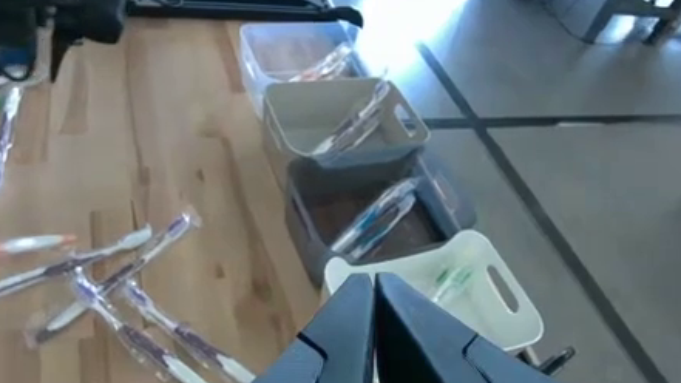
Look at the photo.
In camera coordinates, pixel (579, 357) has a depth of 158.2 centimetres.
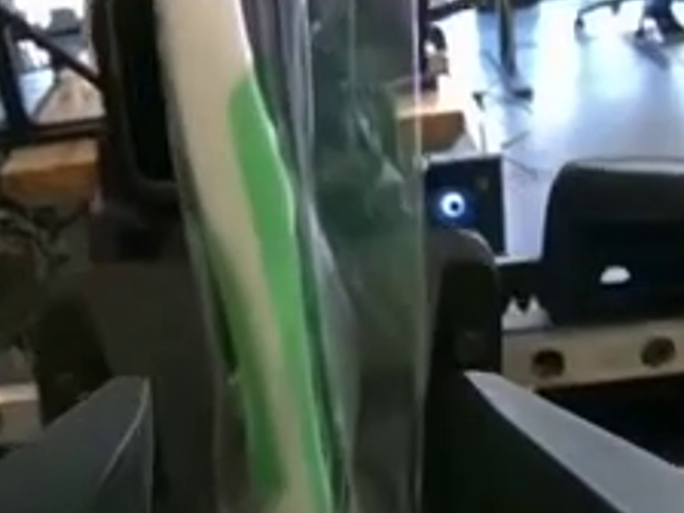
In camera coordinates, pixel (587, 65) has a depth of 440.3 centimetres.
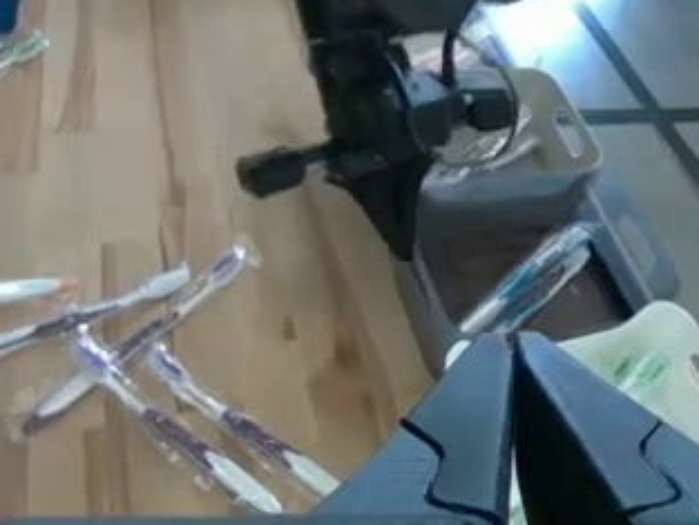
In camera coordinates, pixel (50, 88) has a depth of 69.2 centimetres.
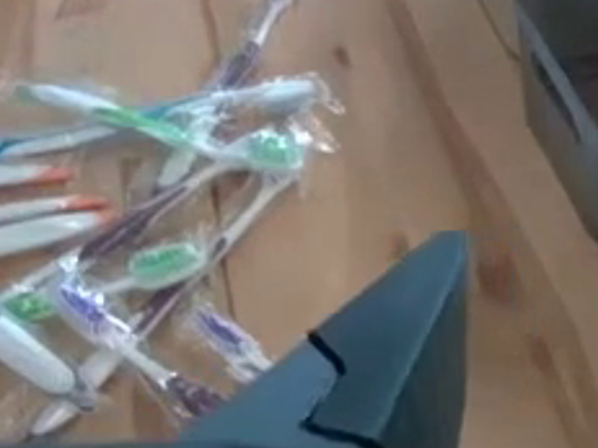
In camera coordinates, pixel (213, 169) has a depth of 45.1 centimetres.
